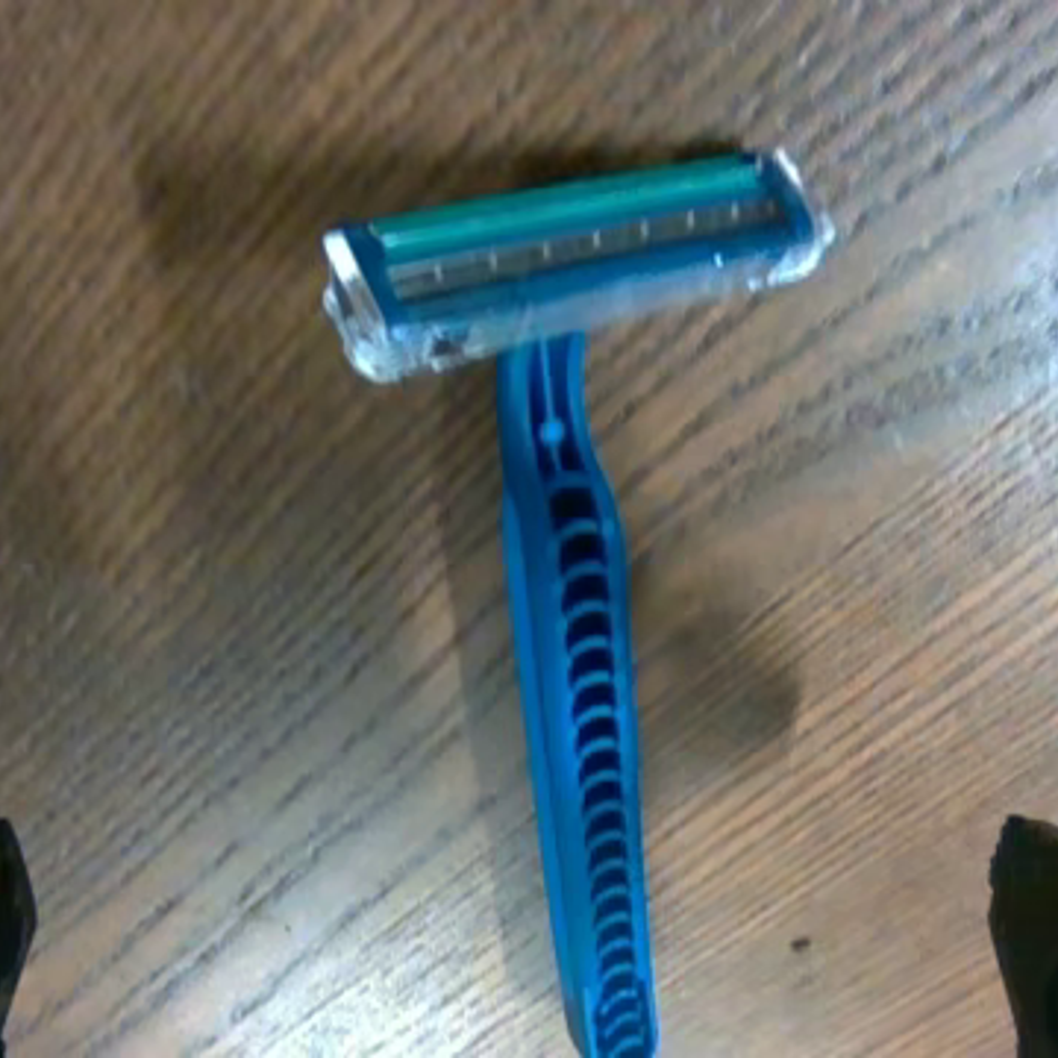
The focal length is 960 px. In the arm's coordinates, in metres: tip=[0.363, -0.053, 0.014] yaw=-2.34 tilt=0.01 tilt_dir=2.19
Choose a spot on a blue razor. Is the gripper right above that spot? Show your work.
Blue razor: at (486, 277)
Where the gripper would land: (488, 732)
Offset right in the picture ~ 0.000 m
Offset up in the picture ~ 0.059 m
Picture right, in the arm's axes = (cos(yaw), sin(yaw)) = (cos(-2.34), sin(-2.34)) = (-0.696, -0.718)
Picture up, in the arm's axes = (-sin(yaw), cos(yaw)) = (0.718, -0.696)
Move = offset right * picture right + offset up * picture up = 0.000 * (-0.696, -0.718) + 0.059 * (0.718, -0.696) = (0.042, -0.041) m
Goal = tip + move = (0.363, -0.053) + (0.042, -0.041) = (0.405, -0.094) m
Distance to move = sqrt(0.042**2 + (-0.041)**2) = 0.059 m
Lined up (within 0.02 m)? 0.059 >= 0.02, so no
